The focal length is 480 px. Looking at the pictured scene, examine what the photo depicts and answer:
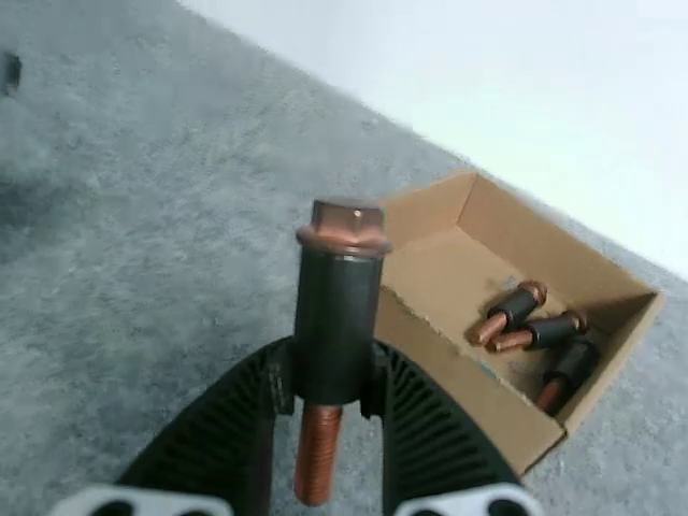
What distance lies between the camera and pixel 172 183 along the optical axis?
344mm

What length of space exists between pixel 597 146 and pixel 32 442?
1.407 feet

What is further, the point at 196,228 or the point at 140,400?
the point at 196,228

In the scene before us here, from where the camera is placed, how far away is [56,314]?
234 mm

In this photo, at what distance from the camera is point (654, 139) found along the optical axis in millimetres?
384

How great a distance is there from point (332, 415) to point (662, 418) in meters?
0.286

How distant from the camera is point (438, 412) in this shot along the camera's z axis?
0.319 ft

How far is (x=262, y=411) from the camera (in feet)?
0.318

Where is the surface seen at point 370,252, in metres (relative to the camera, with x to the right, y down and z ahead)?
(0.003, -0.001, 0.111)

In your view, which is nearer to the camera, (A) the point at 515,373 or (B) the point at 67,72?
(A) the point at 515,373

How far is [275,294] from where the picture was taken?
29.0cm

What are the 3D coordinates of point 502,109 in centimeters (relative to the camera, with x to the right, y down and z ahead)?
(13.1, -13.6, 44.5)

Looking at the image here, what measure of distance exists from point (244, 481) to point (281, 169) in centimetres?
34.8

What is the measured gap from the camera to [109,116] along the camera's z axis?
0.386 m

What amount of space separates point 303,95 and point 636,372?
1.354 feet

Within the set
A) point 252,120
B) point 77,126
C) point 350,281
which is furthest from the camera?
point 252,120

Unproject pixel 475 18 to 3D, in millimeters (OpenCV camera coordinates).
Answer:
(103, -212, 431)

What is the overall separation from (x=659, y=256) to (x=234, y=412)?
42.7 cm

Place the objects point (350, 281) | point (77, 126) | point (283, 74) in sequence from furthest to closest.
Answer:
point (283, 74)
point (77, 126)
point (350, 281)

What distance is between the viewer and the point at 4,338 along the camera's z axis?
21.7 centimetres

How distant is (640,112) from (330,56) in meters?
0.313

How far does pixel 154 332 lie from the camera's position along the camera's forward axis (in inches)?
9.58

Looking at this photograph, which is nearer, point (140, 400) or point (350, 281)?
point (350, 281)
